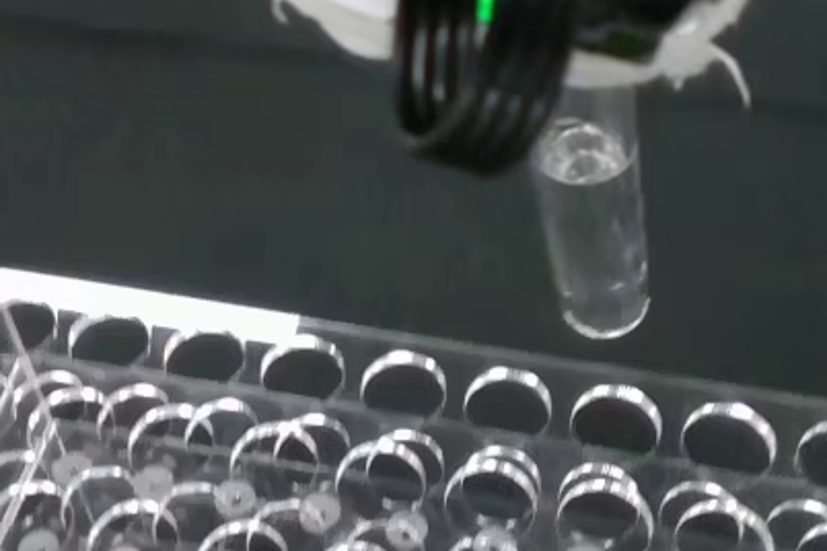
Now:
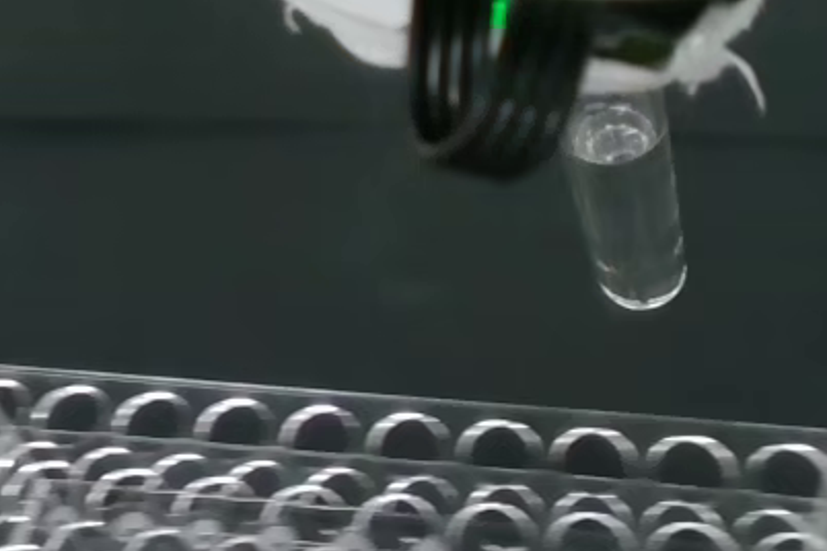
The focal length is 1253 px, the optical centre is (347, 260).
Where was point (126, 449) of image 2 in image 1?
[155, 393]
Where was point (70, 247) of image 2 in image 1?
[103, 168]
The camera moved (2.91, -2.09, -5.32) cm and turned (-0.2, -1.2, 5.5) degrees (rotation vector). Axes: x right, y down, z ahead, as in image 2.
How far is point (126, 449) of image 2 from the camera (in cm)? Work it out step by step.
In image 1: (155, 393)
Lens distortion: small
With the camera's turn undone = (155, 393) rotated by (0.2, 1.2, -5.5) degrees = (195, 405)
Shift in x = 195 − 126 = 69 px
Pixels from centre = 195 − 347 = -152 px
Depth = (focal length × move right − pixels from centre × move ahead) / shift = (1253 × 2.91 − (-152) × (-5.32)) / 69 = (3646.23 − 808.64) / 69 = 2837.59 / 69 = 41.1 cm
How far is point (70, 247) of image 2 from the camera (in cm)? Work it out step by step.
In image 1: (103, 168)
Lens distortion: small
With the camera's turn undone = (103, 168) rotated by (0.2, 1.2, -5.5) degrees = (122, 186)
Shift in y = 186 − 247 = -61 px
Pixels from centre = 186 − 260 = -74 px
Depth = (focal length × move down − pixels from centre × move ahead) / shift = (1253 × (-2.09) − (-74) × (-5.32)) / (-61) = (-2618.77 − 393.68) / (-61) = -3012.45 / (-61) = 49.4 cm
